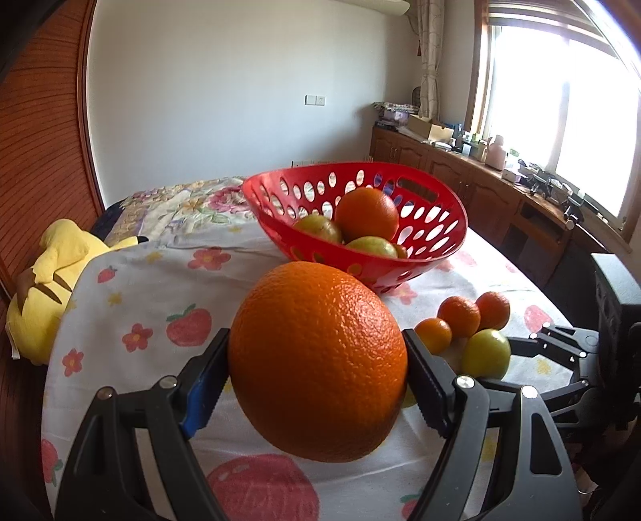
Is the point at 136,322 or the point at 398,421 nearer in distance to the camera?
the point at 398,421

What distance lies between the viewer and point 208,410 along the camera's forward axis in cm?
7.2

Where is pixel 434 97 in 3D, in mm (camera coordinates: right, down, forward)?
(974, -1407, 1549)

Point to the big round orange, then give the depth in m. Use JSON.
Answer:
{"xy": [318, 361], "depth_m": 0.070}

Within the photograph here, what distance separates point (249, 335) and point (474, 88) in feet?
7.088

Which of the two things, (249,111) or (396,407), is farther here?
(249,111)

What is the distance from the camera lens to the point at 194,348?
0.190 metres

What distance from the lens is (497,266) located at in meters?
0.327

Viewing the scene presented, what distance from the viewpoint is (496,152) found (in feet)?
3.791

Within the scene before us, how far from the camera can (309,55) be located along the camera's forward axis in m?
1.435

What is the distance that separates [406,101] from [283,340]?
260.2 cm

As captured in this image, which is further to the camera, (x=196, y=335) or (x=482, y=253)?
(x=482, y=253)

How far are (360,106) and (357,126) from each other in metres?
0.203

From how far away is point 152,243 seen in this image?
1.010 ft

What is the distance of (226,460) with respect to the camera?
12.0cm

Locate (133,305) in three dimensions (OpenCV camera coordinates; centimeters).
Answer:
(-20.7, 4.5, 21.6)

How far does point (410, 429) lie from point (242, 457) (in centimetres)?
12.4

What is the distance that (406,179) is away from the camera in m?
0.326
